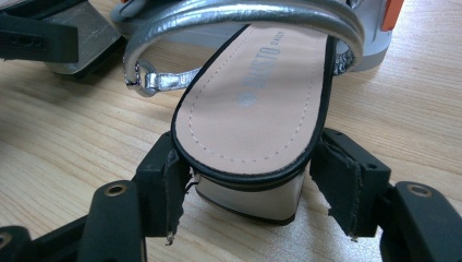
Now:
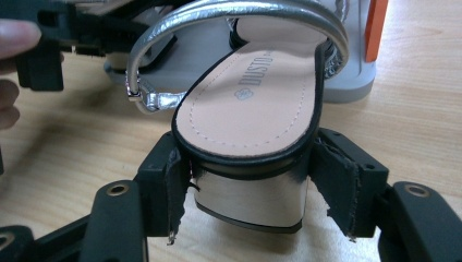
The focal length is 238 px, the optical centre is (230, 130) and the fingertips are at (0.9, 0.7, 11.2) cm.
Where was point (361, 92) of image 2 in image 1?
[370, 61]
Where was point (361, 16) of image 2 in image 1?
out of view
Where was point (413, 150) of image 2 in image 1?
[415, 123]
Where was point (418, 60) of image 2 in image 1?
[440, 35]
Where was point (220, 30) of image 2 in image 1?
out of view
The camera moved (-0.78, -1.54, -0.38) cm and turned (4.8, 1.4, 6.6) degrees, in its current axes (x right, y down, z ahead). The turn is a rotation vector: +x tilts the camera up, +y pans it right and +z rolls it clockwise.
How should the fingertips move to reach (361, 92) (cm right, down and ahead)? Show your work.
Same point in image 1: (370, 61)
Lens distortion: small
Corrected for the turn = (370, 61) rotated by (-4.8, -1.4, -6.6) degrees = (352, 68)
Disparity in y = 68 − 92 = -24 px
Pixels from centre = 68 − 130 = -62 px
Depth = (focal length × move down − pixels from centre × move ahead) ÷ disparity = (238 × (-1.54) − (-62) × (-0.38)) ÷ (-24) = (-366.52 − 23.56) ÷ (-24) = -390.08 ÷ (-24) = 16.3 cm
Right of the camera = (x − centre x) × depth ÷ focal length = (361 − 230) × 16.3 ÷ 238 = 9.0 cm
Down from the camera = (y − centre y) × depth ÷ focal length = (92 − 130) × 16.3 ÷ 238 = -2.6 cm
From the fingertips = (right, down, depth) − fingertips = (9.0, -2.6, 16.3) − (0.9, 0.7, 11.2) = (8.1, -3.3, 5.1) cm
Between the fingers? no
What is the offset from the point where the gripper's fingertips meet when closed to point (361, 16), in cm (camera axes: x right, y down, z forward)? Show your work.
Same point in image 1: out of view, so can't triangulate
Estimated depth ≈ 20.5 cm
Right of the camera = (x − centre x) × depth ÷ focal length = (361 − 230) × 20.5 ÷ 238 = 11.3 cm
Down from the camera = (y − centre y) × depth ÷ focal length = (16 − 130) × 20.5 ÷ 238 = -9.8 cm
From the fingertips = (right, down, depth) − fingertips = (11.3, -9.8, 20.5) − (0.9, 0.7, 11.2) = (10.4, -10.5, 9.3) cm
Between the fingers? no
